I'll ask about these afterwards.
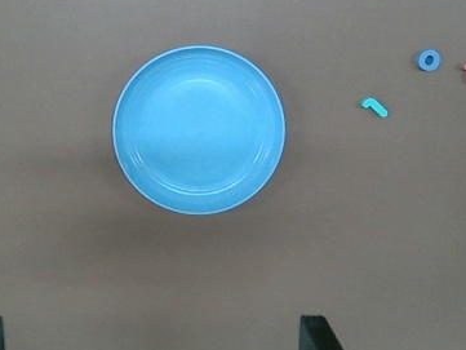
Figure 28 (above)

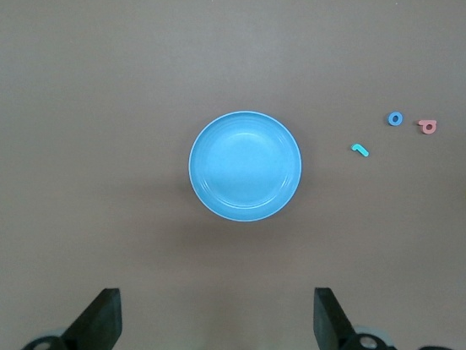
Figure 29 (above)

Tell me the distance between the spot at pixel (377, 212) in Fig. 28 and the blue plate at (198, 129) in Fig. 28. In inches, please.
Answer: Around 9.8 inches.
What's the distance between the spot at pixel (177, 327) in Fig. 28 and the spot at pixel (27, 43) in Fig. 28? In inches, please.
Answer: Roughly 15.8 inches.
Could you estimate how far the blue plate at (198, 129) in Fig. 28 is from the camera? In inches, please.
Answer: 23.2 inches.
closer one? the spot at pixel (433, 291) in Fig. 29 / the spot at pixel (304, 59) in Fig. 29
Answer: The nearer one is the spot at pixel (304, 59) in Fig. 29.
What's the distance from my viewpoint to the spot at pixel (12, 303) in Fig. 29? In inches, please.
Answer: Its depth is about 25.9 inches.
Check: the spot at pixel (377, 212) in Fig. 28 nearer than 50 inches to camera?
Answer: Yes.
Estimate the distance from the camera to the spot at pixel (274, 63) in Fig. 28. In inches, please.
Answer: Depth: 23.0 inches.
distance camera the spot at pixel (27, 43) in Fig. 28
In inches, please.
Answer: 21.5 inches or so.
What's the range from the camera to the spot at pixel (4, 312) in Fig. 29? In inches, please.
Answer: Somewhere near 26.1 inches.
